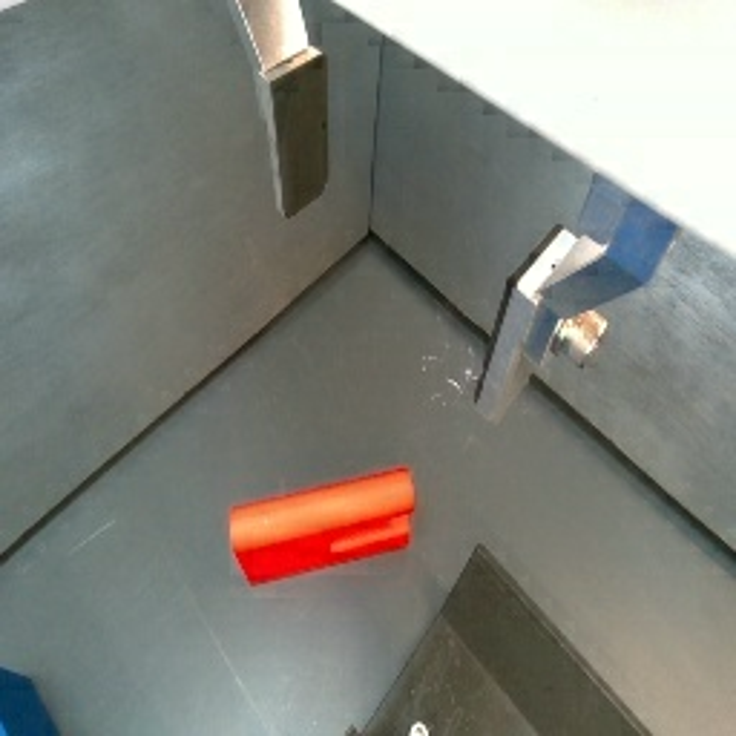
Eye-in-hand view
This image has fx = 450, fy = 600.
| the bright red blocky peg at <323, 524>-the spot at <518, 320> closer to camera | spot at <518, 320> |
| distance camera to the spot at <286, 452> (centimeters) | 31.8 |
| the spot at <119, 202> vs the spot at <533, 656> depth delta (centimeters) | 6.9 |
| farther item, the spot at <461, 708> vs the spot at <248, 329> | spot at <248, 329> |
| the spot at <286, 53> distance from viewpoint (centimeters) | 11.7 |
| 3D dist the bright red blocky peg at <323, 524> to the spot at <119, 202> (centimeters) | 21.4 |
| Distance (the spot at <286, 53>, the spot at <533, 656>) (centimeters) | 23.7 |
